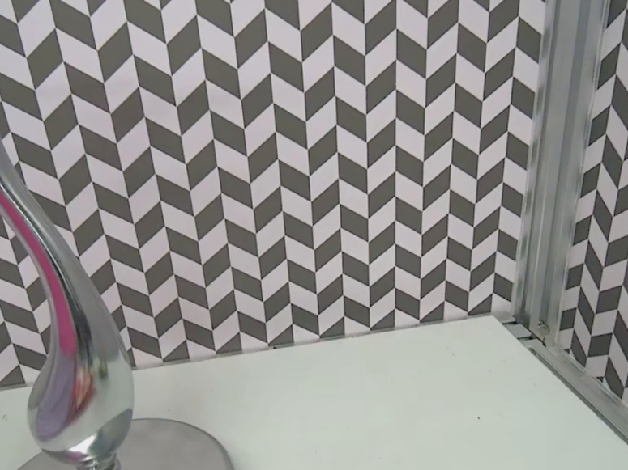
- Distance of the point at (343, 26) from the lens? A rough figure will do.
- 44 cm
- Give the range difference of the point at (174, 248) relative to the point at (233, 442). A rough figure will do.
- 11 cm
- How much distance separates the camera from the point at (588, 374)? A rough figure will do.
- 51 cm
- How far away from the viewer does the point at (267, 337) sit? A rough figure will do.
- 49 cm
- More than 60 cm between the camera and the point at (405, 46)?
- no
- Let me know the depth of the point at (126, 291). A rough figure will do.
- 45 cm
